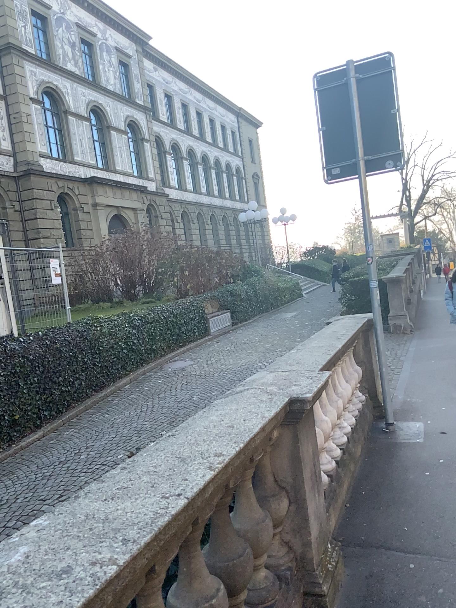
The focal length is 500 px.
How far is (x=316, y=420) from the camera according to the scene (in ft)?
8.82

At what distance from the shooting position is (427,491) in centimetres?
343

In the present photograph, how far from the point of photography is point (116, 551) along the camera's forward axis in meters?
1.01

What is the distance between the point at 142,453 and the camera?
1.53 metres

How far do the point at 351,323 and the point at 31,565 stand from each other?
3582 millimetres

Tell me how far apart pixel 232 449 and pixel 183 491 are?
13.0 inches

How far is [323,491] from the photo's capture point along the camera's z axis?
2.96 meters

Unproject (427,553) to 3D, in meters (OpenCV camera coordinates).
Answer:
(1.09, 1.39, 2.73)

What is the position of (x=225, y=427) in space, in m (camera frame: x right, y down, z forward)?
(0.00, 0.46, 1.77)

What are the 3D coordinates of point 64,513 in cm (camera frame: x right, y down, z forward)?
(-38, 50, 117)

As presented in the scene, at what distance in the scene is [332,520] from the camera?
9.74 feet

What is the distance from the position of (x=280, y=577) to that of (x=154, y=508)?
132cm

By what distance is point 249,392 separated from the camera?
222 centimetres

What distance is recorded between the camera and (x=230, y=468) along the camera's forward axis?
65.8 inches

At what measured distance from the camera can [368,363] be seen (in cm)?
489

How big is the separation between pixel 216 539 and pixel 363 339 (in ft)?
10.9
